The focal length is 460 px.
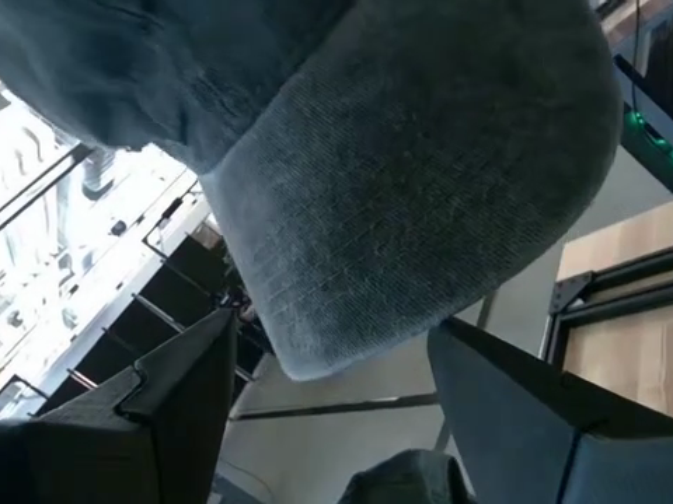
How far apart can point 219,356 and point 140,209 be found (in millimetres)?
4274

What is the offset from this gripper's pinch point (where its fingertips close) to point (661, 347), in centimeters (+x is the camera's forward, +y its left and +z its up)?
(42.2, -36.1, -8.8)

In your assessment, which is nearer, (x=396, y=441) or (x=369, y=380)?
(x=396, y=441)

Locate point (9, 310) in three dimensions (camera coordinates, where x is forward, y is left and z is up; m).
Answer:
(3.354, 2.579, -0.458)

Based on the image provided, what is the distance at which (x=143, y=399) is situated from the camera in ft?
0.202

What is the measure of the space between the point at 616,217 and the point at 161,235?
333.1 cm

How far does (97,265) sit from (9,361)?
99.3 centimetres

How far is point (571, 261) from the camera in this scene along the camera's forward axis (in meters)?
0.759

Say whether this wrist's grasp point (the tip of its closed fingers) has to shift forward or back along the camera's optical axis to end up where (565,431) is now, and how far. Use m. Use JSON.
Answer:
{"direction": "back", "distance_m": 0.048}

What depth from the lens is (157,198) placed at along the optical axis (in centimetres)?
405.3

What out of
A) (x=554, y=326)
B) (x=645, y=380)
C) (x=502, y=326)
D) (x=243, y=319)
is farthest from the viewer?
(x=243, y=319)

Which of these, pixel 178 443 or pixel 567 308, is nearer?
pixel 178 443

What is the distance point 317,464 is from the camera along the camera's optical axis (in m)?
2.819

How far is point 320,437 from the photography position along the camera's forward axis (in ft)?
9.941

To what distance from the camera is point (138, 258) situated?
3.879 m

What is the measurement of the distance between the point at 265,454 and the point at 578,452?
3.886 metres

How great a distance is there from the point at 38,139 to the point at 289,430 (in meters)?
2.929

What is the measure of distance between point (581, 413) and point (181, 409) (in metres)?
0.056

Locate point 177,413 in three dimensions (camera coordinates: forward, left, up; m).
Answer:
(0.065, 0.023, -0.024)

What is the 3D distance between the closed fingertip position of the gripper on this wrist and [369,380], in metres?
3.013

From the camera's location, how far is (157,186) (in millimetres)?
4081

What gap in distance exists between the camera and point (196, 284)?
374.6 centimetres

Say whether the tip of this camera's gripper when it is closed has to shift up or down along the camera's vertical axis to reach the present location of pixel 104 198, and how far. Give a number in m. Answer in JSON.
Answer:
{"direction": "up", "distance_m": 0.496}

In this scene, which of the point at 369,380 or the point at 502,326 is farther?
the point at 369,380

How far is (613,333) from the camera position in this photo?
598 millimetres

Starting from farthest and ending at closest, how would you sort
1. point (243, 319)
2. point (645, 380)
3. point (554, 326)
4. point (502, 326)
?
point (243, 319) → point (502, 326) → point (554, 326) → point (645, 380)

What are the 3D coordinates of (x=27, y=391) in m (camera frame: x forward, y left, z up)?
(3.277, 2.377, -1.073)
